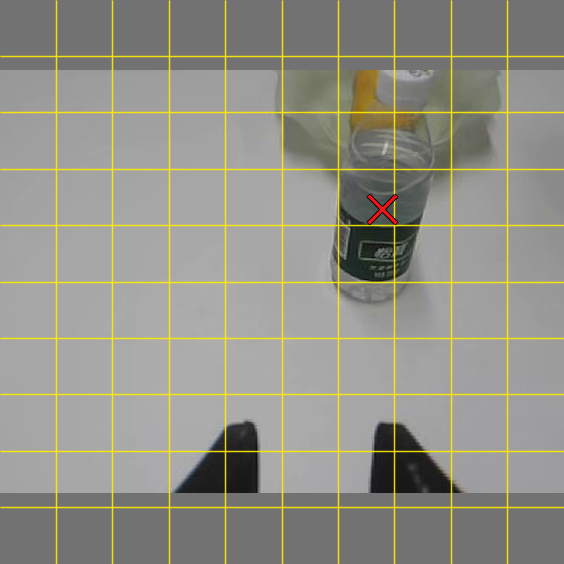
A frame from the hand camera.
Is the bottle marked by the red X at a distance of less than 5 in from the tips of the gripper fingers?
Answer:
no
